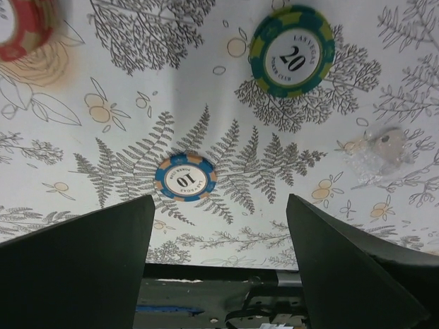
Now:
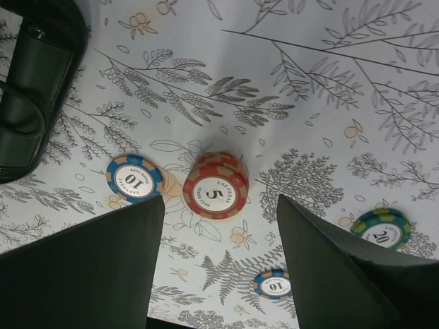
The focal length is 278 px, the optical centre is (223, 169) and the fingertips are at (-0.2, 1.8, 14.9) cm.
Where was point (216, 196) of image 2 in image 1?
out of view
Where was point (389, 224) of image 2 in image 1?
[296, 29]
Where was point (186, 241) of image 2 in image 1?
[37, 136]
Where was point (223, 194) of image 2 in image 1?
out of view
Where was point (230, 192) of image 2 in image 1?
out of view
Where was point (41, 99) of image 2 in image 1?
out of view
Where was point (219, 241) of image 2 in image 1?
[78, 124]
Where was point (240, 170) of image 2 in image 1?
out of view
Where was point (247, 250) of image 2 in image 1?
[124, 132]
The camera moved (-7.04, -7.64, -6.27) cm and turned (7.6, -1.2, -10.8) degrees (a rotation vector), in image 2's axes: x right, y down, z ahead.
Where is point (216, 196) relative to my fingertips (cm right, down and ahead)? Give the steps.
Same point in image 1: out of view, so can't triangulate
Depth by eye ~ 17.2 cm
Right of the camera = (x - centre x) * depth / focal length = (216 - 223) * 17.2 / 278 = -0.4 cm
Down from the camera = (y - centre y) * depth / focal length = (196 - 169) * 17.2 / 278 = 1.7 cm
Offset = (right, down, depth) - fingertips = (-0.4, 1.7, 17.2) - (-0.2, 1.8, 14.9) = (-0.2, -0.1, 2.3) cm
If I closed now, would that point be between the fingertips? no
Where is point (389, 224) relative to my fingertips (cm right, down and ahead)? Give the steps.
Same point in image 1: (296, 29)
Lens distortion: small
Corrected for the turn = (296, 29) rotated by (-7.6, 1.2, 10.8) degrees = (319, 87)
Disparity in y = 87 - 224 = -137 px
Pixels from centre = 87 - 169 = -82 px
Depth = (focal length * move down - pixels from centre * move ahead) / disparity = (278 * (-7.64) - (-82) * (-6.27)) / (-137) = (-2123.92 - 514.14) / (-137) = -2638.06 / (-137) = 19.3 cm
Right of the camera = (x - centre x) * depth / focal length = (389 - 223) * 19.3 / 278 = 11.5 cm
Down from the camera = (y - centre y) * depth / focal length = (224 - 169) * 19.3 / 278 = 3.8 cm
Offset = (right, down, depth) - fingertips = (11.5, 3.8, 19.3) - (-0.2, 1.8, 14.9) = (11.7, 2.0, 4.4) cm
If I closed now, would that point be between the fingertips? no
